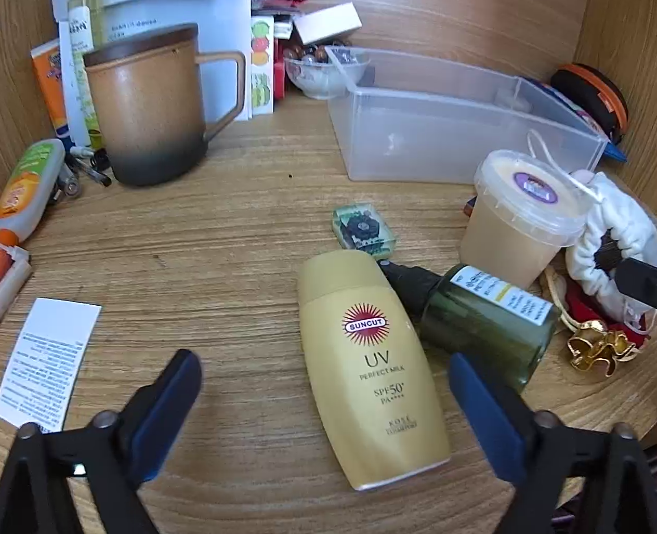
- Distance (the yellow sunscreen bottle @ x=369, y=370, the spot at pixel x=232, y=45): 302 millimeters.
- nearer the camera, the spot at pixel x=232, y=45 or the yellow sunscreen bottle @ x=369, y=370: The yellow sunscreen bottle @ x=369, y=370.
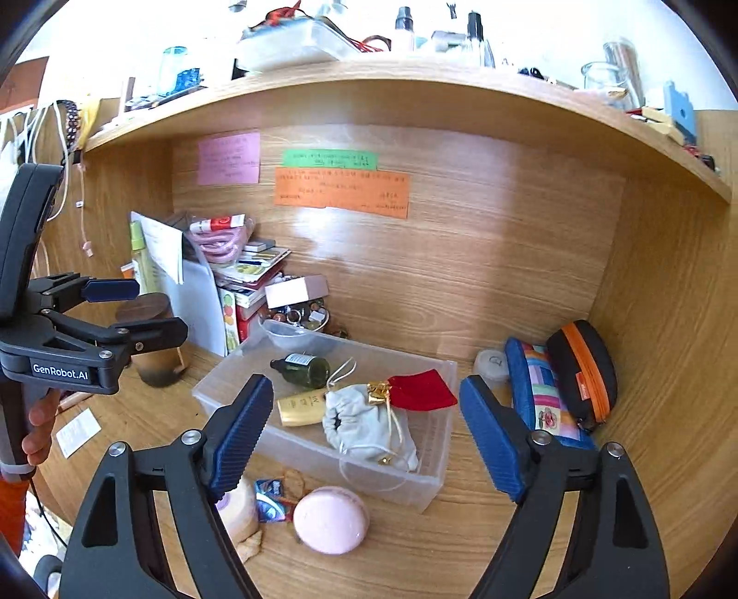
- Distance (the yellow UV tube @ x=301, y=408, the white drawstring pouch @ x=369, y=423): 85 millimeters.
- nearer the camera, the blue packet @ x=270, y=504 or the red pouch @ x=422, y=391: The blue packet.
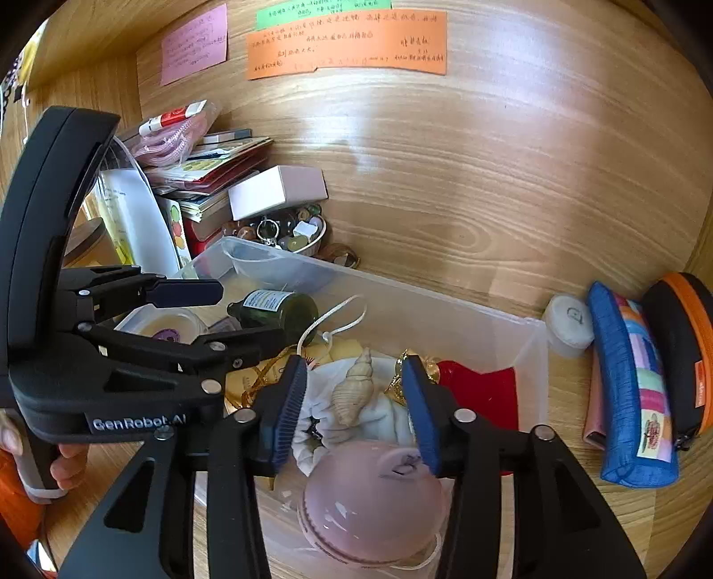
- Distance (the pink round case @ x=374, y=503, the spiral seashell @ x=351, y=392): 59 millimeters.
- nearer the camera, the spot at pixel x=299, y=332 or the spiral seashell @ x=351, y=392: The spiral seashell @ x=351, y=392.
